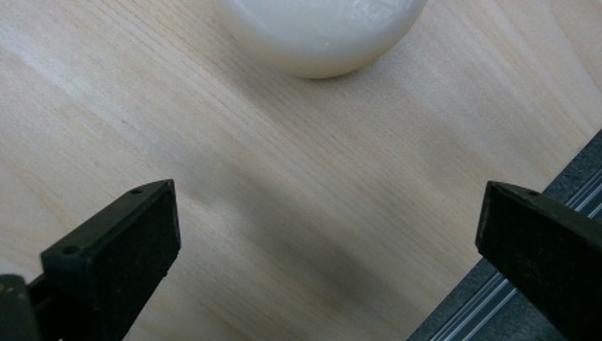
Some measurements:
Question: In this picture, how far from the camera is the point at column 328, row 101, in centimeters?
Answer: around 11.7 cm

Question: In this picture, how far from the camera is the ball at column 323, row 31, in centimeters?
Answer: around 8.0 cm

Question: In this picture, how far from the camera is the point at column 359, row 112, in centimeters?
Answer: around 11.8 cm

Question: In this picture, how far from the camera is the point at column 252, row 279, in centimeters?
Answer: around 12.6 cm

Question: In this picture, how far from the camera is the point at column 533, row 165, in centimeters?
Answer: around 12.4 cm

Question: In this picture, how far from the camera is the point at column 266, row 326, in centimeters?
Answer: around 12.9 cm

